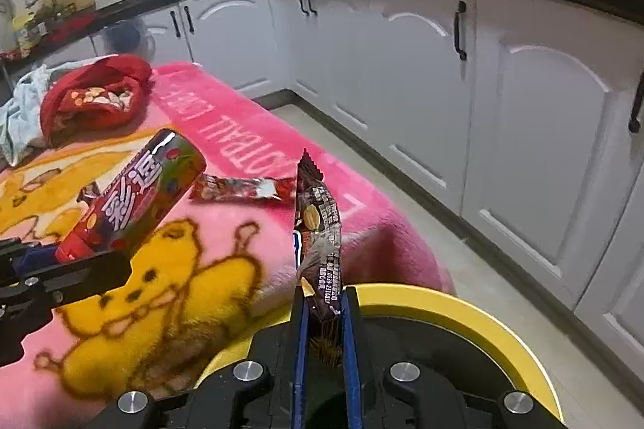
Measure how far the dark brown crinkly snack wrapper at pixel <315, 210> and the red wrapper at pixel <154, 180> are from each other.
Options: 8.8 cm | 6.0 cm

8.8 cm

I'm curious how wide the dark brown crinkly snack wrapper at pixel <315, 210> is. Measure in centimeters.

1.5 cm.

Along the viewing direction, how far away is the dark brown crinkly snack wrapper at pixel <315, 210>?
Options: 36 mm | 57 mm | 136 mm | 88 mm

136 mm

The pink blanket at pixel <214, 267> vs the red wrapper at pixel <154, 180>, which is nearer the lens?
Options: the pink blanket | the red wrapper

the red wrapper

